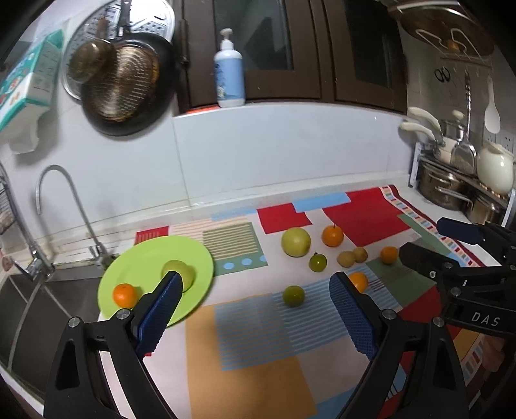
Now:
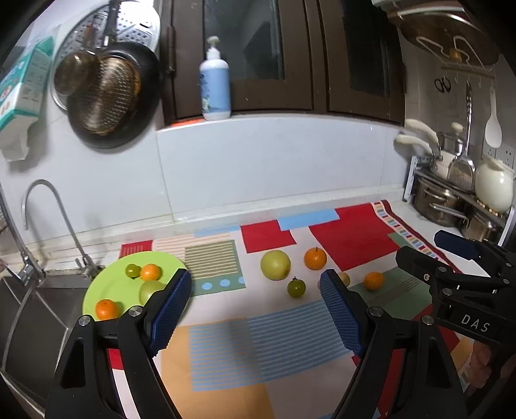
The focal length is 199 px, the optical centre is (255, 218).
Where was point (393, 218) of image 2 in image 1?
[401, 201]
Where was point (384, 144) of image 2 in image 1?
[389, 131]
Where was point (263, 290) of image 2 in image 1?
[285, 267]
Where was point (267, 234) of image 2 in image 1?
[283, 216]
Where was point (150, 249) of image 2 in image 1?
[166, 234]
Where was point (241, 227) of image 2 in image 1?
[258, 210]
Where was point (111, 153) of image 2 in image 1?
[126, 140]
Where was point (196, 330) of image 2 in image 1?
[221, 308]
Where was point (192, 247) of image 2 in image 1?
[210, 230]
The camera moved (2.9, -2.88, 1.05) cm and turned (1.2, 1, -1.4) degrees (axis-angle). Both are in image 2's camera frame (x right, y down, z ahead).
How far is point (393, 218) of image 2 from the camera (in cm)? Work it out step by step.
Same point in image 1: (401, 201)
Lens distortion: too large to triangulate
Depth by eye ≈ 45.8 cm
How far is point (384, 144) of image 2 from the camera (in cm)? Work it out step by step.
Same point in image 1: (389, 131)
Lens distortion: too large to triangulate
Depth by eye ≈ 45.9 cm
